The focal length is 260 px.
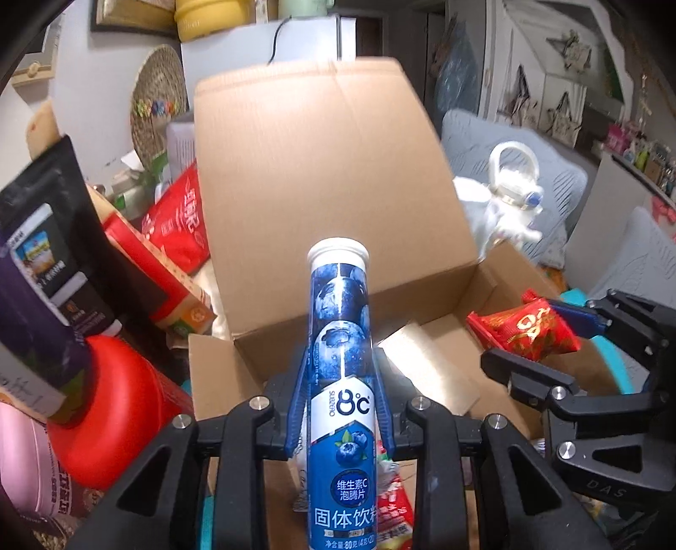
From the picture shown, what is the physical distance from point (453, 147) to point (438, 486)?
75.1 centimetres

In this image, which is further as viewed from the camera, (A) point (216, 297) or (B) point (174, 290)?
(A) point (216, 297)

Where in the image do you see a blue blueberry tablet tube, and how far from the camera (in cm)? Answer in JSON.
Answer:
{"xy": [341, 381], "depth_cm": 9.3}

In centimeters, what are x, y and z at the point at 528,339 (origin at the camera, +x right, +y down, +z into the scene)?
(9.1, 2.5, 9.7)

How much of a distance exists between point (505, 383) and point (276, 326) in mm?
150

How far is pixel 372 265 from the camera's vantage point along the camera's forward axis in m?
0.20

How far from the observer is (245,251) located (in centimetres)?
17.6

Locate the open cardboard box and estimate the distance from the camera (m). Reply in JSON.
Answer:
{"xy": [321, 178], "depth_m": 0.191}

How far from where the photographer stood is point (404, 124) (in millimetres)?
211

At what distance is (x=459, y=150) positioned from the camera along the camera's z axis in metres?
0.57

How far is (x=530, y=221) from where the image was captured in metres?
0.29

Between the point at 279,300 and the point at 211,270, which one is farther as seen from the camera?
the point at 211,270

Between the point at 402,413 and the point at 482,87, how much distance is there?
1.96 meters

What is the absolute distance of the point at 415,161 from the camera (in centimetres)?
21.1

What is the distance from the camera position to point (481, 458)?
0.06m

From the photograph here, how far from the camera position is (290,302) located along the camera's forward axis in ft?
0.60

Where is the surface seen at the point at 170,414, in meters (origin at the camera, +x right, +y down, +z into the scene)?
(-0.096, 0.074, 0.113)

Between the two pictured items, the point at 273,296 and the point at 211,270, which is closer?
the point at 273,296

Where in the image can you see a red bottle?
[114,406]

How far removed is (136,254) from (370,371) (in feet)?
0.55
